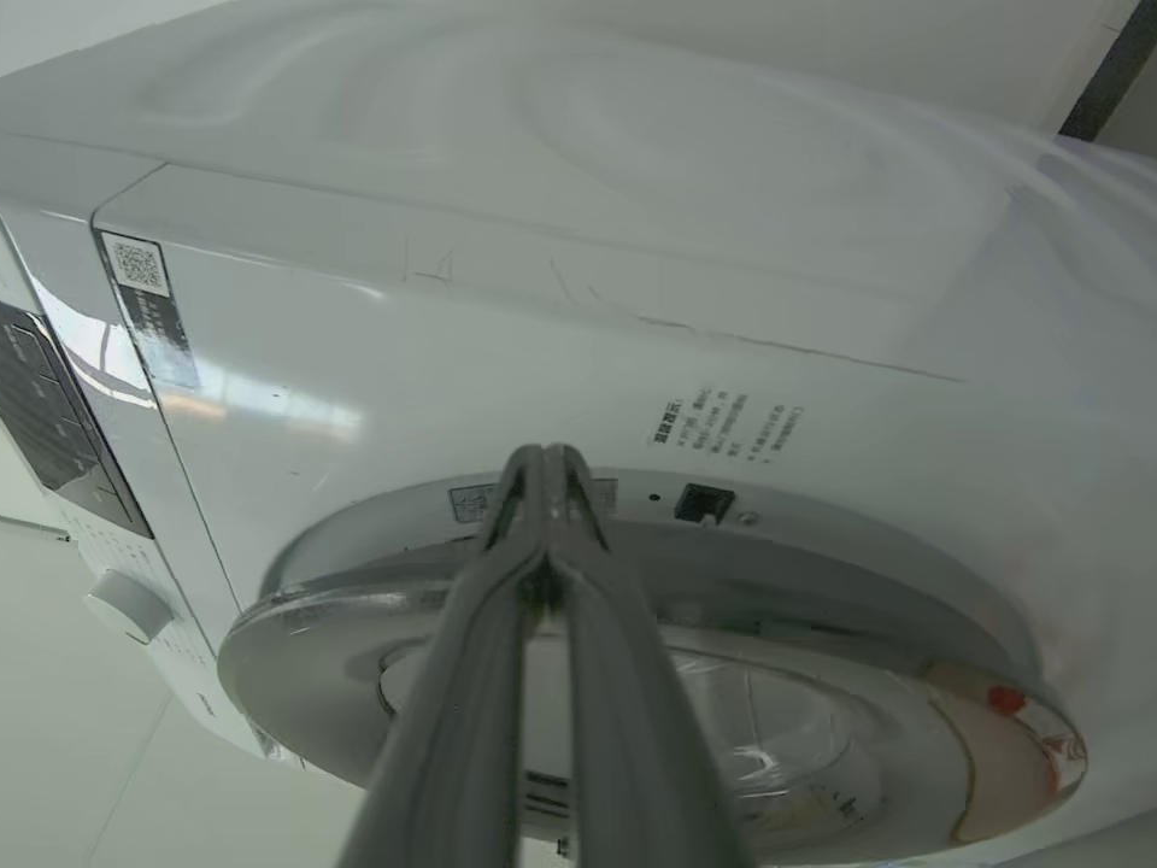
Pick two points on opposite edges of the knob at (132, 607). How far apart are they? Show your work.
Physical span: about 5.1 cm
Opposite edges: (99, 579), (159, 631)
Span in pixels = sqrt((159 - 99)^2 + (631 - 579)^2) = 79 px
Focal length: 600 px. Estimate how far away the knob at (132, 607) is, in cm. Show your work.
Depth = focal length * physical span / span in pixels = 600 * 5.1 / 79 = 38.7 cm
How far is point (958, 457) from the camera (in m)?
0.211
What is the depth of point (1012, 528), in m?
0.233
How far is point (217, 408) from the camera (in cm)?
24.0
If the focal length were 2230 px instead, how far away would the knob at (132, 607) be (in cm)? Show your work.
Depth = focal length * physical span / span in pixels = 2230 * 5.1 / 79 = 144.0 cm
